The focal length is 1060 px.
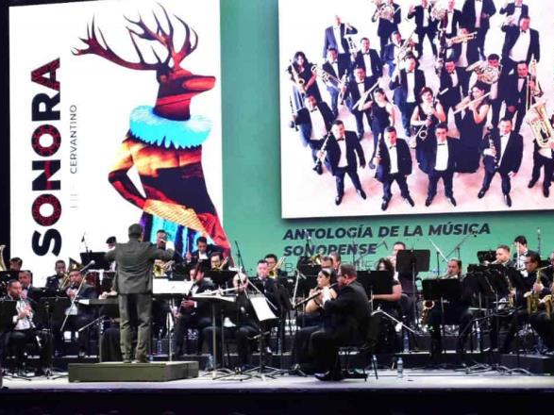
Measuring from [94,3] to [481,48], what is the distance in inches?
281

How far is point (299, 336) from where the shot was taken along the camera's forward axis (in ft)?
45.9

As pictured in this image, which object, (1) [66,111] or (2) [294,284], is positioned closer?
(2) [294,284]

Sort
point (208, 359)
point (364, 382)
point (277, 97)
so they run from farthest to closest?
point (277, 97)
point (208, 359)
point (364, 382)

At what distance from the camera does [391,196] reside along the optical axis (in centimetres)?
1824

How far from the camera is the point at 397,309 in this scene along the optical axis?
50.8 ft

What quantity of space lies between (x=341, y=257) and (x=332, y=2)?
4.45 m

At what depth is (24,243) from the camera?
1958 cm

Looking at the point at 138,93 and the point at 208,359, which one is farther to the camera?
the point at 138,93

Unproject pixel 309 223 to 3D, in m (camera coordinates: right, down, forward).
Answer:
(0.57, 0.27, 18.69)

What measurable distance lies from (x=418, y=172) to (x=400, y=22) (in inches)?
103

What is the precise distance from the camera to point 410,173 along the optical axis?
1813 cm

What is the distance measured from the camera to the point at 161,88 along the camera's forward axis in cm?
1935

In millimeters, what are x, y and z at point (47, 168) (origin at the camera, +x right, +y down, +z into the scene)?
(-4250, -726, 19627)

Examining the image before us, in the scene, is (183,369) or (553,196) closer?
(183,369)

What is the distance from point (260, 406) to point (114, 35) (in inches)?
423

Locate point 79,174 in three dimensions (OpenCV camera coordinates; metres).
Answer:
(-3.65, -0.60, 19.58)

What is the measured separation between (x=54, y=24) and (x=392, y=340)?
30.2 feet

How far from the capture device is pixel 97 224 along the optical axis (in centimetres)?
1936

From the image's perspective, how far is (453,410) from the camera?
1015cm

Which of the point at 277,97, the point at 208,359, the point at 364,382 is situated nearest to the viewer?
the point at 364,382

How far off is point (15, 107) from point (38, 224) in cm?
229

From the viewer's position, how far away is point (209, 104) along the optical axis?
1914cm
